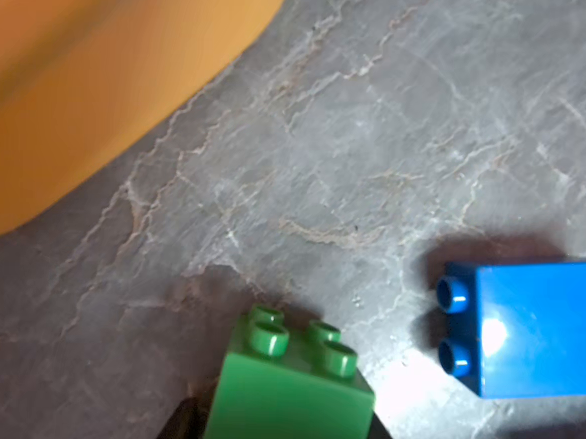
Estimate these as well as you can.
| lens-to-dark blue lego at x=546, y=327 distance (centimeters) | 9.0 |
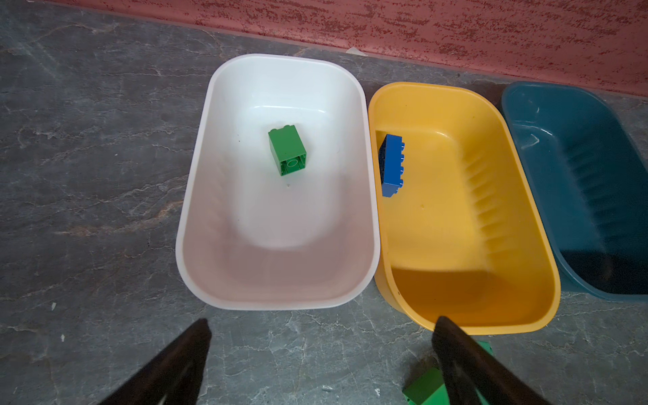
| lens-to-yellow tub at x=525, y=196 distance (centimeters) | 23.1 |
